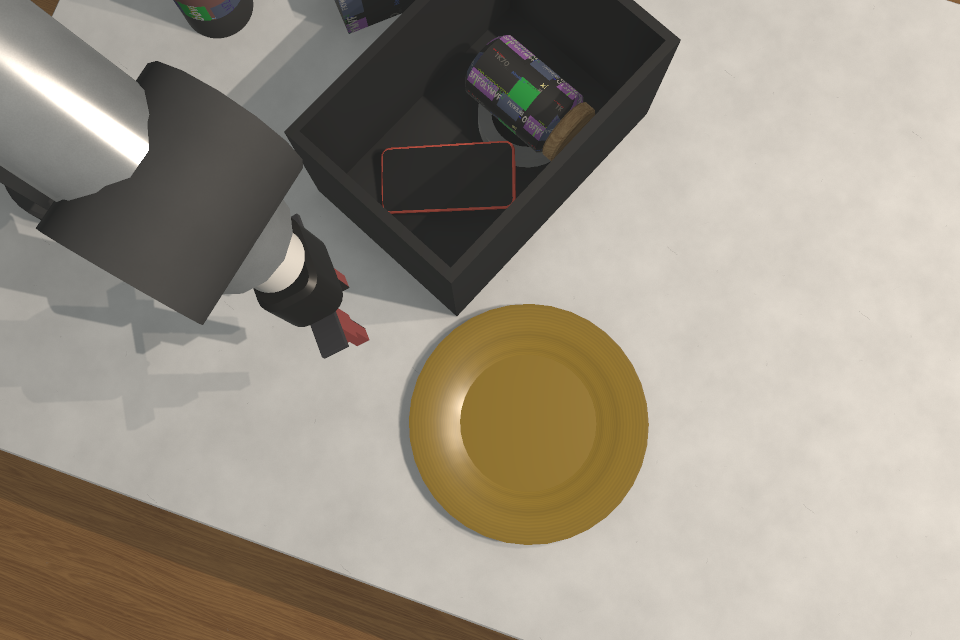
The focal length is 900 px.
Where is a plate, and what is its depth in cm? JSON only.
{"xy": [528, 424], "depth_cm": 91.3}
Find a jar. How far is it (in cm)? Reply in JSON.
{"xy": [527, 96], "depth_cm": 87.1}
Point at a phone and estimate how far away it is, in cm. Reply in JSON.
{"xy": [448, 177], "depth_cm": 92.8}
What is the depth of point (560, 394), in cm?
91.8
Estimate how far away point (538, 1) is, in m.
0.93
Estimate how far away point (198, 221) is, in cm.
48.7
